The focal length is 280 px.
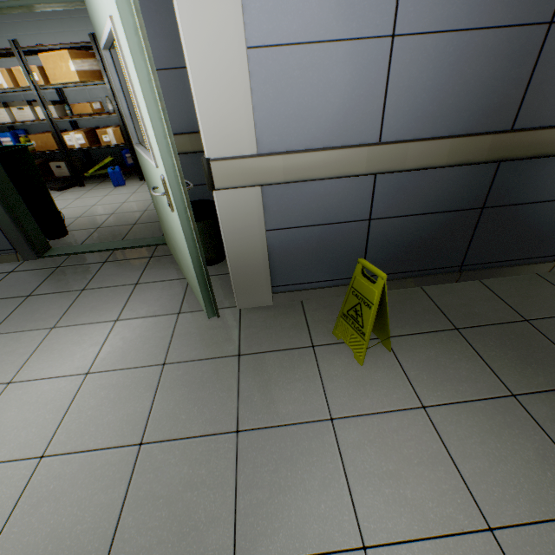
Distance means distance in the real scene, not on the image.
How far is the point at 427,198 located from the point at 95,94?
6482mm

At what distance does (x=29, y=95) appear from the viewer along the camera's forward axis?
209 inches

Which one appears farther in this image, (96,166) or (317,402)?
(96,166)

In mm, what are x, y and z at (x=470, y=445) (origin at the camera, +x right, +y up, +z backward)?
(921, -801, -1325)

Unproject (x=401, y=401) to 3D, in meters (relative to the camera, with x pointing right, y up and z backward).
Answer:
(0.68, -0.68, -1.52)

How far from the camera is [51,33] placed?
4.84 m

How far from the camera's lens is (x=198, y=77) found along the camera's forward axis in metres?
1.37

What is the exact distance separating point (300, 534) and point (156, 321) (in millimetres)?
1656

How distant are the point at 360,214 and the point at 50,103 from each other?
20.3 ft

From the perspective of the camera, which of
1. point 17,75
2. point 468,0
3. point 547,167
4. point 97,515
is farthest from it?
point 17,75

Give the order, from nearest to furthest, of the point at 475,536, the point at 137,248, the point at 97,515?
the point at 475,536, the point at 97,515, the point at 137,248

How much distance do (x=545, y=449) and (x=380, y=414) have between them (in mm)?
728

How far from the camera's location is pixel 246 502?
1206 millimetres

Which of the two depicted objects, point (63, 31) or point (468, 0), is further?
point (63, 31)

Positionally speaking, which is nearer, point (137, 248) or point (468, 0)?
point (468, 0)

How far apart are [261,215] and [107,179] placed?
18.7ft

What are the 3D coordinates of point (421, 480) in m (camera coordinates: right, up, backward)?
(0.64, -0.90, -1.23)

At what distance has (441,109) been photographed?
1.58 meters

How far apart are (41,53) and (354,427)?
7365 mm

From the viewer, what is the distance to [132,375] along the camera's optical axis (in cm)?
179

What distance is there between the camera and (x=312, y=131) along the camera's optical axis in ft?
5.20

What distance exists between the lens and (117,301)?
2.44 metres

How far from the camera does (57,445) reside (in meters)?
1.46
